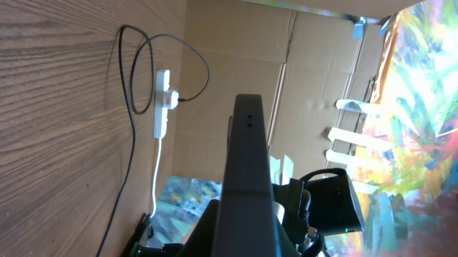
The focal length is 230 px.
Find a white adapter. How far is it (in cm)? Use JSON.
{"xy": [166, 100], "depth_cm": 66.3}
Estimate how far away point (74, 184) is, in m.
0.33
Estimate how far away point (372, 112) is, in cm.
106.0
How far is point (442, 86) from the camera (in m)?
1.07
